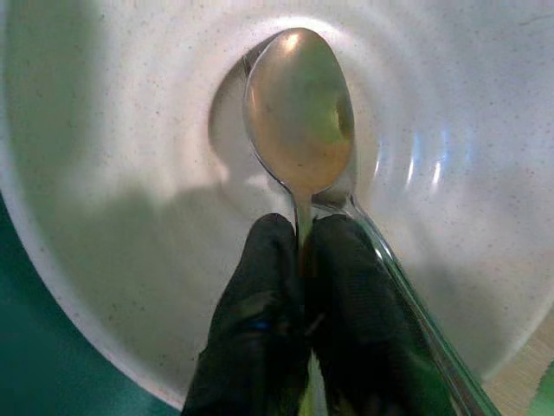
Looking at this photo, is the surface at column 69, row 64 or the surface at column 447, row 91 farther from where the picture was taken?

When the surface at column 69, row 64 and the surface at column 447, row 91 are compared by camera distance, the farther is the surface at column 447, row 91.

Looking at this photo, is the surface at column 407, row 234 or the surface at column 62, row 106 farther from where the picture was taken?

When the surface at column 407, row 234 and the surface at column 62, row 106 are compared by camera distance, the farther is the surface at column 407, row 234.

Looking at this photo, is the spoon at pixel column 299, row 113 or the surface at column 59, row 238 farther from where the picture was taken?

When the spoon at pixel column 299, row 113 and the surface at column 59, row 238 are compared by camera distance, the farther is the spoon at pixel column 299, row 113.

Looking at this photo, is the surface at column 498, row 150 or the surface at column 112, row 41 farther from where the picture was taken?

When the surface at column 498, row 150 and the surface at column 112, row 41 are compared by camera distance, the farther is the surface at column 498, row 150.

Estimate the distance that separates the surface at column 447, row 91 and the spoon at pixel column 299, row 113.

Between the surface at column 447, row 91 and the spoon at pixel column 299, row 113, the distance is 5.8 cm.

Taking depth into account, what's the distance between the surface at column 59, row 238 and the surface at column 407, row 234?

The direct distance between the surface at column 59, row 238 and the surface at column 407, row 234 works out to 11.6 cm.

